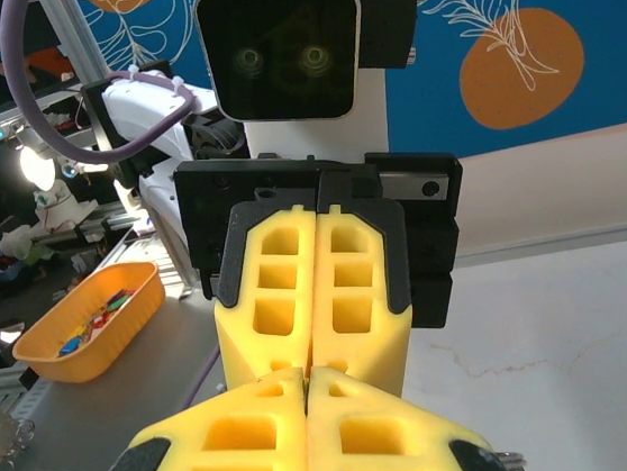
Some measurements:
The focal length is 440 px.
### Work out how far the spot at (3, 168) is from the camera's viewpoint. (in metres)
The camera is 0.923 m from the spot at (3, 168).

### How far off is the spot at (164, 404) from whoever took this picture? (in metres)
The camera is 0.581 m from the spot at (164, 404).

### The spot at (3, 168) to the spot at (57, 174), how far? (in metres)
I'd say 0.242 m.

### Please report the distance between the lens and the spot at (133, 301). (in metres)
The camera is 0.705 m from the spot at (133, 301).

### How far is the spot at (164, 404) located from the spot at (263, 359)? (in metres)
Straight line: 0.552 m.

### How far back from the lens is the spot at (178, 37)? (in metres)
Looks like 0.632 m.

### depth from camera for the spot at (57, 174)
(in metres)
Approximately 1.164 m.

